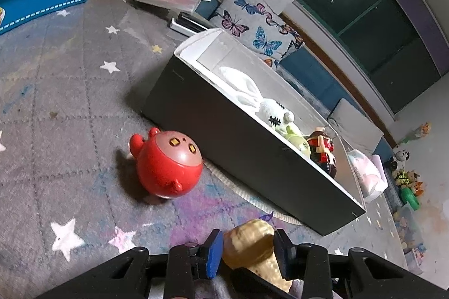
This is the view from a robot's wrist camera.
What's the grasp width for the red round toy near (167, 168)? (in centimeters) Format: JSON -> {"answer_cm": 4.6}
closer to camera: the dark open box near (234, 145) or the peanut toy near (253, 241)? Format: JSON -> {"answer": "peanut toy"}
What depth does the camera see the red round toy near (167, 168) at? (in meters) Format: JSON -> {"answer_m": 0.143}
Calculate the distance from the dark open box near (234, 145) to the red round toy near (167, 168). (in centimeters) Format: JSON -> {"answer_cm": 8.9}
